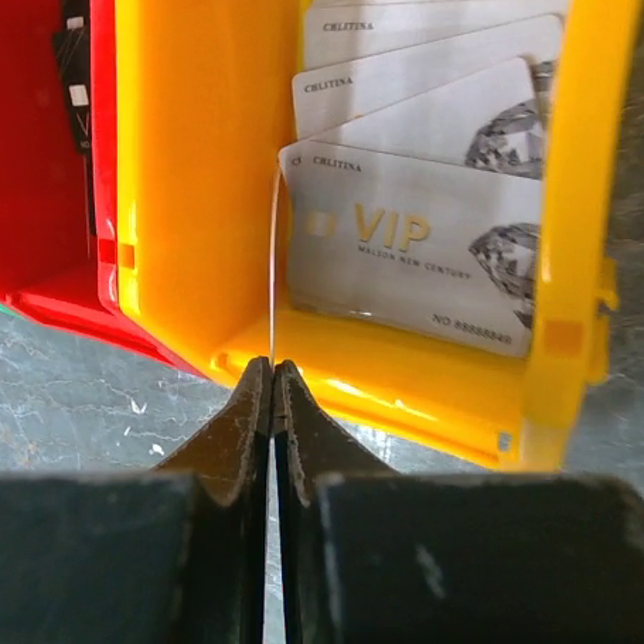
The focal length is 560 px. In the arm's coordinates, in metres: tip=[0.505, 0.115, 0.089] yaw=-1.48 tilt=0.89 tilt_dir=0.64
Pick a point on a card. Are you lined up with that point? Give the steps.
Card: pixel (412, 244)
Spot straight below the gripper: (333, 344)
Gap right in the picture ≈ 0.018 m
Gap up in the picture ≈ 0.032 m
Picture right, in the arm's axes = (cos(yaw), sin(yaw)) = (cos(-1.48), sin(-1.48)) = (0.091, -0.996)
Picture up, in the arm's axes = (-sin(yaw), cos(yaw)) = (0.996, 0.091)
Move = gap right * picture right + gap up * picture up = 0.018 * (0.091, -0.996) + 0.032 * (0.996, 0.091) = (0.034, -0.015) m
Target = tip + move = (0.505, 0.115) + (0.034, -0.015) = (0.539, 0.100) m
Distance to move = sqrt(0.034^2 + (-0.015)^2) = 0.037 m
Lined up (within 0.02 m)? 0.037 >= 0.02, so no
